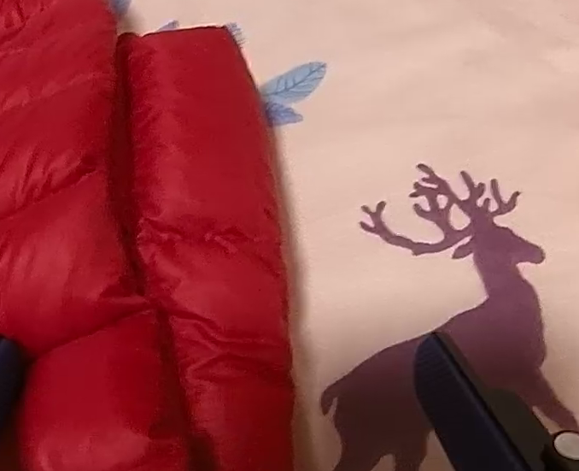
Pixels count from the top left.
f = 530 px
viewer distance to the spot at pixel (x=439, y=85) = 192 millimetres
viewer distance to the spot at pixel (x=219, y=284) = 122 millimetres
viewer distance to the spot at pixel (x=403, y=29) = 212 millimetres
